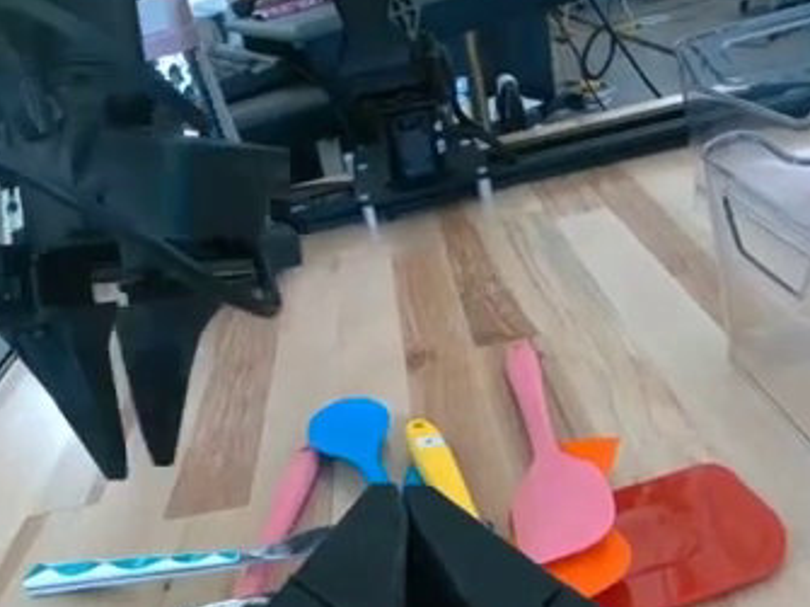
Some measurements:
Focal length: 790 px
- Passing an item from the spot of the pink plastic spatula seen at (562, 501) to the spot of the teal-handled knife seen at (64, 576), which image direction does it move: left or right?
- left
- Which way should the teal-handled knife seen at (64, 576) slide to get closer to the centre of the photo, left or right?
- right
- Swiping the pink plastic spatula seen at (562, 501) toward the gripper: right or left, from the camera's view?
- left
